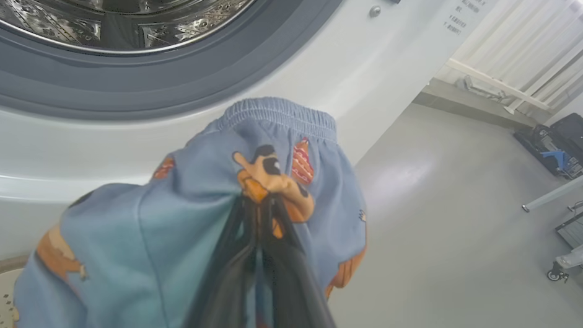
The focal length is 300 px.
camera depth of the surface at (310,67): 0.26 metres
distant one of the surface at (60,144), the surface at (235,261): the surface at (60,144)
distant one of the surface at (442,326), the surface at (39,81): the surface at (442,326)
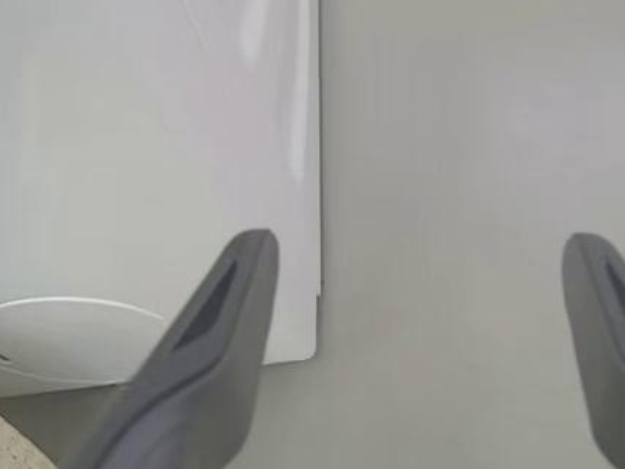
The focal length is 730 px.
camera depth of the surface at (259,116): 0.37 metres
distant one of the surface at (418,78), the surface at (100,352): the surface at (418,78)
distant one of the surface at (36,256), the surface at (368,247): the surface at (368,247)
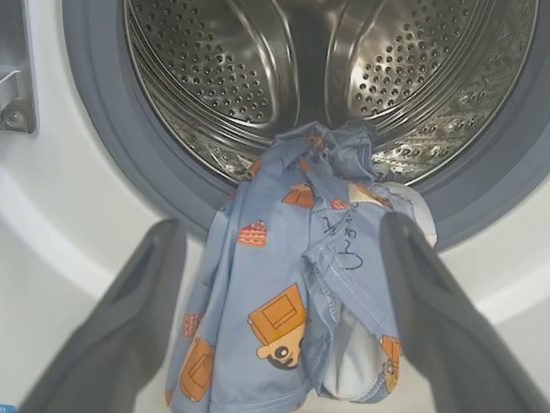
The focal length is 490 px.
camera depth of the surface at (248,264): 0.34 metres
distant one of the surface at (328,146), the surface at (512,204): the surface at (328,146)
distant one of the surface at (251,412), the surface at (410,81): the surface at (410,81)
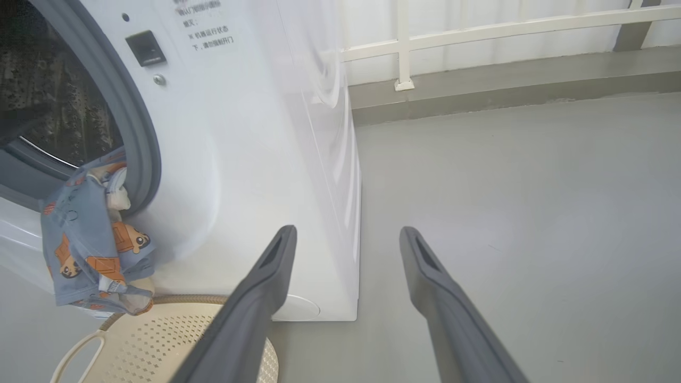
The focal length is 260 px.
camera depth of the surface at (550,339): 0.39 metres
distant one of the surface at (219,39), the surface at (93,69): the surface at (93,69)
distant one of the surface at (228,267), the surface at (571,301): the surface at (571,301)
